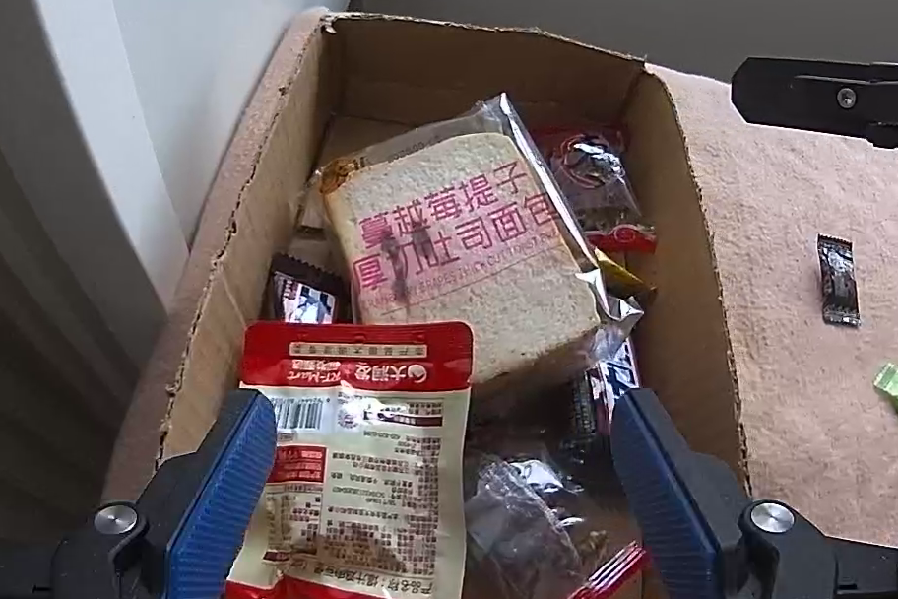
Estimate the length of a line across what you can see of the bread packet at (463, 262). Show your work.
True size ≈ 8.3 cm
Edge pixels: (367, 323), (565, 199)
Size in the image = √((565 - 367)² + (323 - 199)²) = 234 px
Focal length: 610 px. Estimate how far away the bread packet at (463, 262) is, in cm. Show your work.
Distance = focal length · true size / size in the image = 610 · 8.3 / 234 = 21.6 cm
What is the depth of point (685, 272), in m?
0.222
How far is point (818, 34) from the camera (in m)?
0.772
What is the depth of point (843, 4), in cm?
72.0
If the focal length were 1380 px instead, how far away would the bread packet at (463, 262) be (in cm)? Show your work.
Distance = focal length · true size / size in the image = 1380 · 8.3 / 234 = 48.9 cm
